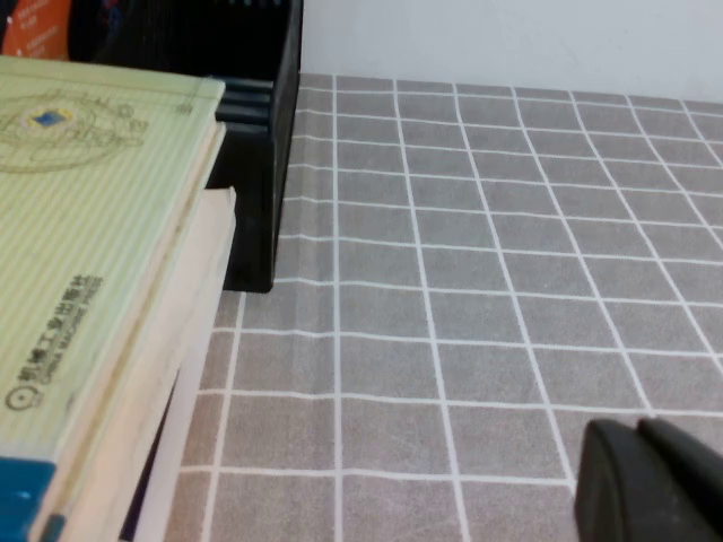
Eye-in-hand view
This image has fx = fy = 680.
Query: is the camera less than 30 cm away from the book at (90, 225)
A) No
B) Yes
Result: B) Yes
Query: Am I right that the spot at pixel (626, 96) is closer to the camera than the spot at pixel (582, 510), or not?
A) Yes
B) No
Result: B) No
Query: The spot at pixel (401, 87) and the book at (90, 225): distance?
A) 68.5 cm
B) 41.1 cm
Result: B) 41.1 cm
